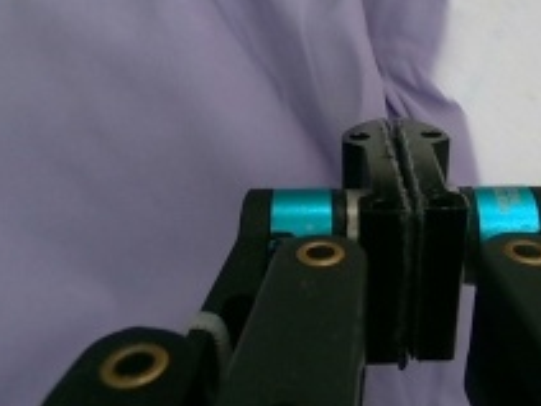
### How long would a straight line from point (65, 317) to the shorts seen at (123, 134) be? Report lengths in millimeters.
60 mm.

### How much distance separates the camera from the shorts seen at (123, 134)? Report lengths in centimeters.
18.9 cm.

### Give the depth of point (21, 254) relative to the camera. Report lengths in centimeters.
18.2 cm.

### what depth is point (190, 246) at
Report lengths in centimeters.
17.1 cm.

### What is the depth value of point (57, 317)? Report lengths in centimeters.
16.7 cm.

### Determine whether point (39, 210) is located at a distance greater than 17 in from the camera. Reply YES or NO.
NO.

